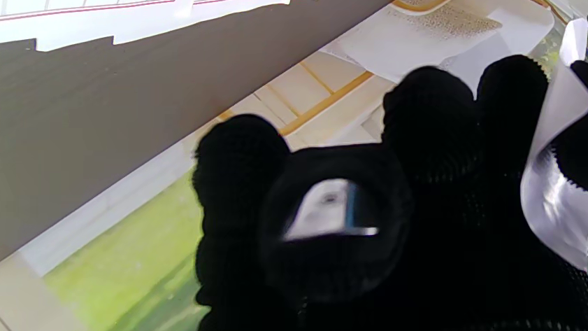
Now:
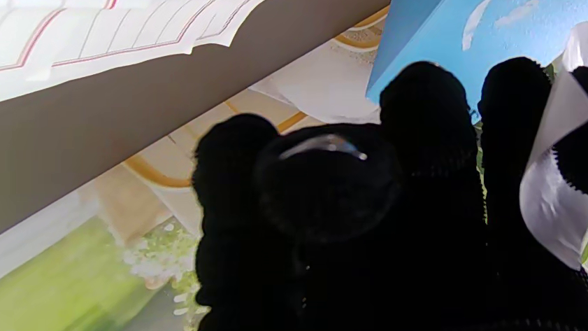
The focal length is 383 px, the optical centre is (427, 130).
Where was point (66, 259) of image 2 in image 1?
[176, 201]
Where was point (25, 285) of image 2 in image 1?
[144, 223]
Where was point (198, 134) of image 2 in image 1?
[278, 92]
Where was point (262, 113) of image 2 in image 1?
[332, 72]
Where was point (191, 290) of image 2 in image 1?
hidden
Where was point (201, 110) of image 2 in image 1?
[280, 71]
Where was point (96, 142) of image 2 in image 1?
[202, 92]
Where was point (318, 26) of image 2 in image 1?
out of view
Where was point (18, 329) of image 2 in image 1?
[142, 261]
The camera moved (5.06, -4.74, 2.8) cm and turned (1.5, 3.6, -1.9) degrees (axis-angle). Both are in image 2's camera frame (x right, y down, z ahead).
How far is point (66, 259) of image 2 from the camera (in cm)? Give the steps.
Match in image 1: (176, 201)
Lens distortion: too large to triangulate
Estimated depth ≈ 37.3 cm
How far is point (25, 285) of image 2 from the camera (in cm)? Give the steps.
Match in image 1: (144, 223)
Lens distortion: too large to triangulate
Estimated depth ≈ 35.7 cm
